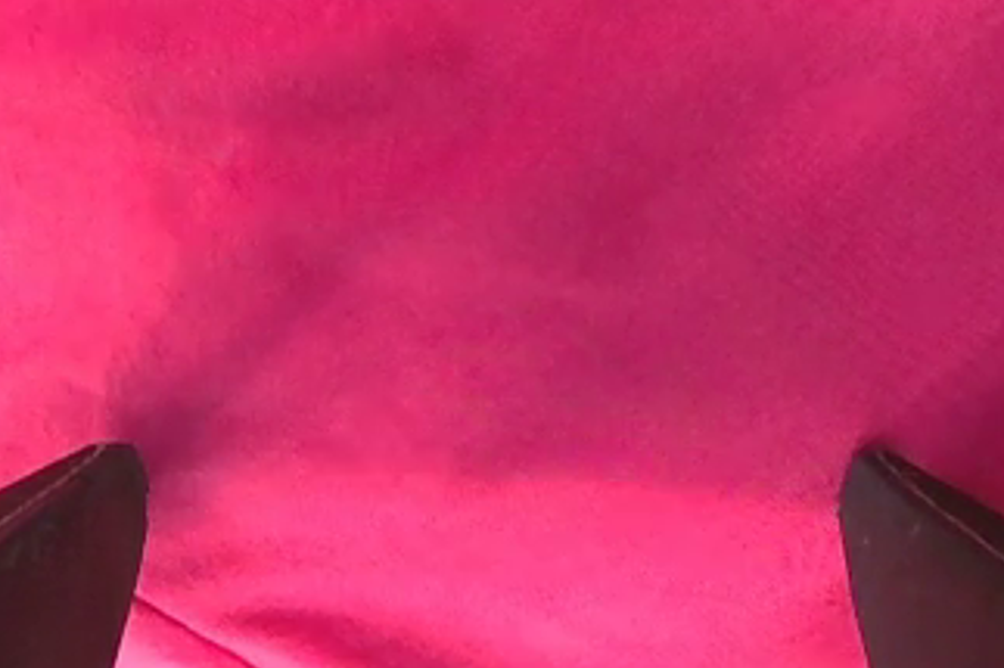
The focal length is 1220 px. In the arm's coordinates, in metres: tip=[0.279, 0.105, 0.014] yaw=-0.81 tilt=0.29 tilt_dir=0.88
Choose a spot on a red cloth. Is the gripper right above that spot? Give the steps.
Red cloth: pixel (480, 69)
Where the gripper would land: (485, 478)
Error right in the picture ≈ 0.000 m
Error up in the picture ≈ 0.054 m
Picture right, in the arm's axes = (cos(yaw), sin(yaw)) = (cos(-0.81), sin(-0.81)) = (0.689, -0.724)
Picture up, in the arm's axes = (-sin(yaw), cos(yaw)) = (0.724, 0.689)
Move = error right · picture right + error up · picture up = 0.000 · (0.689, -0.724) + 0.054 · (0.724, 0.689) = (0.039, 0.037) m
New position = tip + move = (0.279, 0.105) + (0.039, 0.037) = (0.318, 0.142) m
Distance to move = √(0.039² + 0.037²) = 0.054 m
Lined up (within 0.02 m)? 0.054 ≥ 0.02, so no
